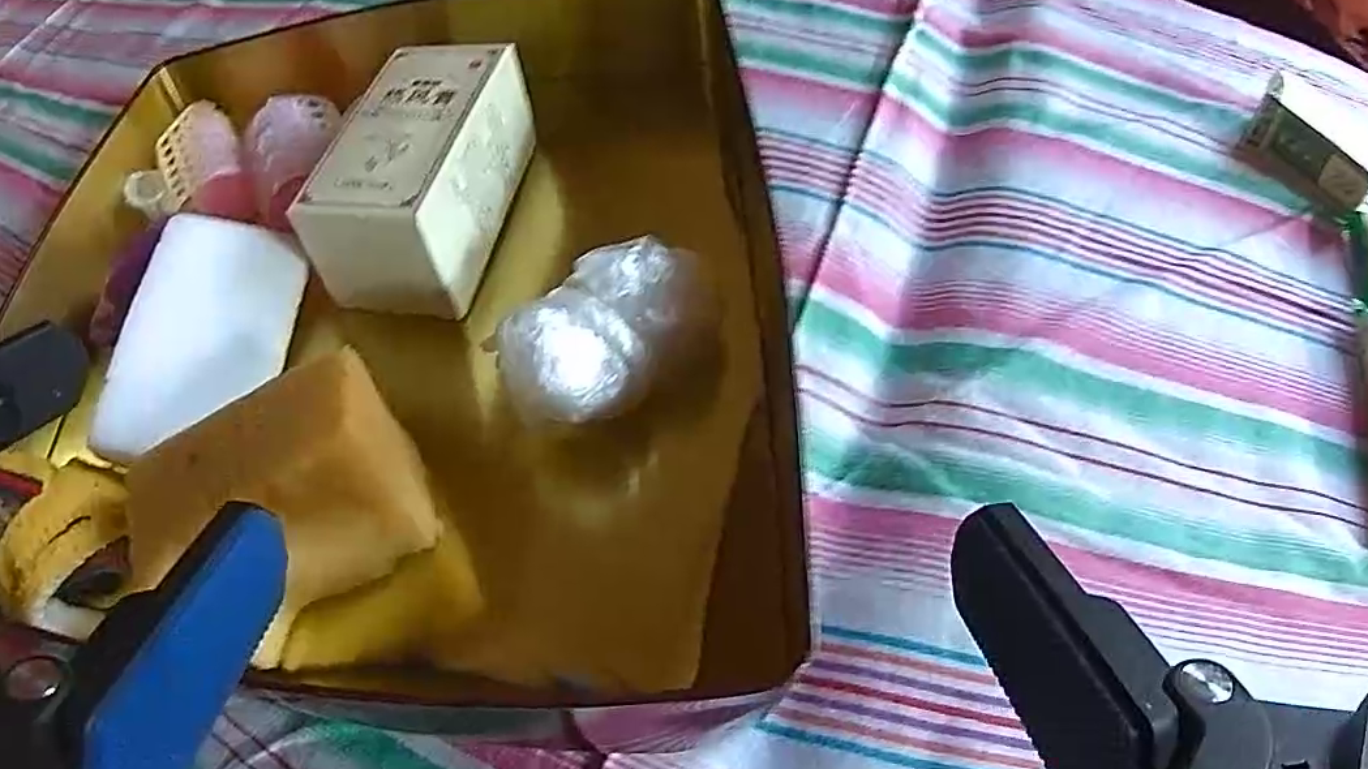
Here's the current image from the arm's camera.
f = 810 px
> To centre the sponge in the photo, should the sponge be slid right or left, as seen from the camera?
right
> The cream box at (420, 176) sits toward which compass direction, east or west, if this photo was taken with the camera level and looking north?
west
